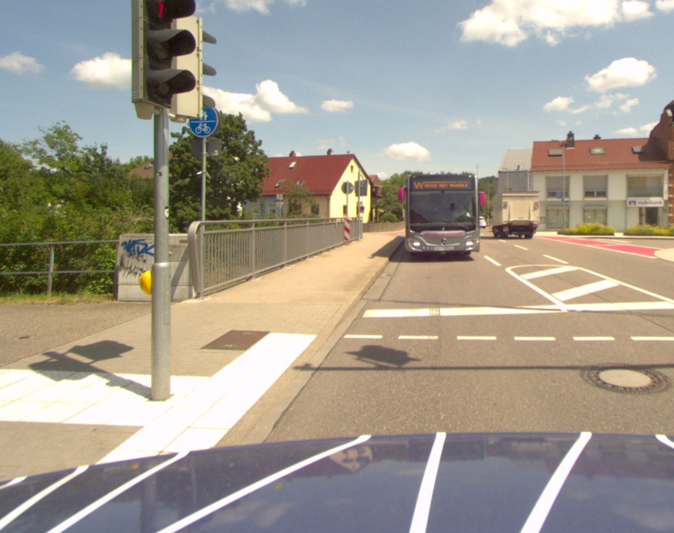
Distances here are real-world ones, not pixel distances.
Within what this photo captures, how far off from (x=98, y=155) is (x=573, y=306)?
5129 centimetres

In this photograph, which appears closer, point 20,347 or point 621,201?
point 20,347

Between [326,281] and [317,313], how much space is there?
3.42 meters

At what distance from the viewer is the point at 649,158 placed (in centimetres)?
3310

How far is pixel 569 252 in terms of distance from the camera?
1622cm

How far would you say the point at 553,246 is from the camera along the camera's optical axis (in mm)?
19977

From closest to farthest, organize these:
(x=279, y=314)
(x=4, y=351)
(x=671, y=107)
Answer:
(x=4, y=351) → (x=279, y=314) → (x=671, y=107)

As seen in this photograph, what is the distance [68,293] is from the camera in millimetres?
11224

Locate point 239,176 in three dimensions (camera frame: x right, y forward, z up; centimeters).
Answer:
(-771, 3906, 777)

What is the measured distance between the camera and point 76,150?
169 feet

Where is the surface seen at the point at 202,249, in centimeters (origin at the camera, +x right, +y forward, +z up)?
(-222, 841, 34)

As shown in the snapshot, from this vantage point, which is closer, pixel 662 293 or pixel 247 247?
pixel 662 293

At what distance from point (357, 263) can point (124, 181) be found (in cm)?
4164

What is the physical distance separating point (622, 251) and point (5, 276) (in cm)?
1911

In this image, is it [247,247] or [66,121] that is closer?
[247,247]

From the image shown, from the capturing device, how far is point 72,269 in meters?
10.3

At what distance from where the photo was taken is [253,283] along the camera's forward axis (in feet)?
34.6

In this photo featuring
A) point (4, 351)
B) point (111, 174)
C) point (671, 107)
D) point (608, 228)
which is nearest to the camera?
point (4, 351)

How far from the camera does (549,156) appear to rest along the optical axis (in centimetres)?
3831

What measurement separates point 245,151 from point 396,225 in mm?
17176

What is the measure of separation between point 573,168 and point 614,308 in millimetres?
34677

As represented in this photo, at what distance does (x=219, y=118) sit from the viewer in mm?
39679

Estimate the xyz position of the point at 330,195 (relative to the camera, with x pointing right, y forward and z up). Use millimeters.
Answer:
(-265, 48496, 7905)
